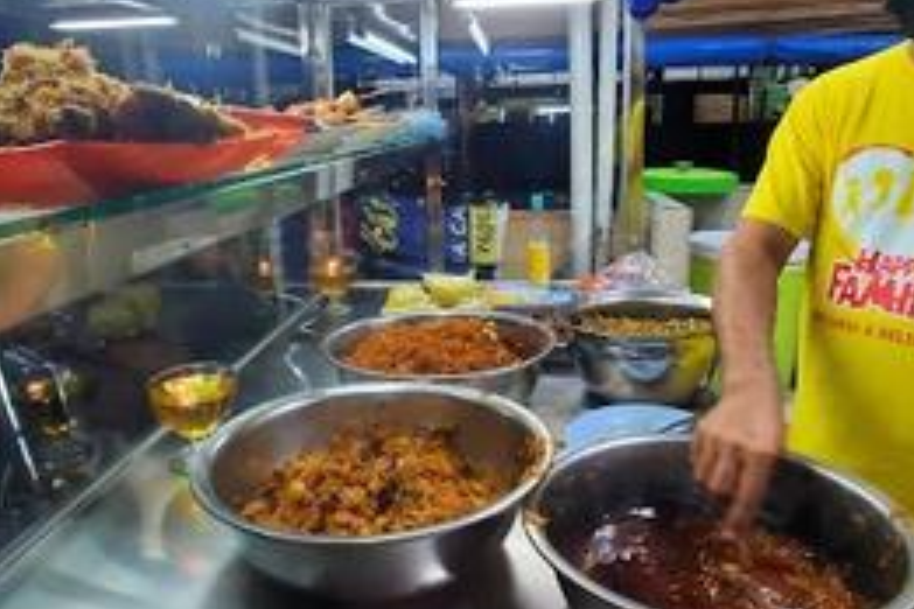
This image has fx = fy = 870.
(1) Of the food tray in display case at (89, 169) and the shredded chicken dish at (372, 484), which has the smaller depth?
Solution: the food tray in display case
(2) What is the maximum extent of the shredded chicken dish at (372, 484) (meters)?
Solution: around 0.275 meters
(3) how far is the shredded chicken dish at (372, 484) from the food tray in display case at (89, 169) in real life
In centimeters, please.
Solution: around 42.1 centimeters
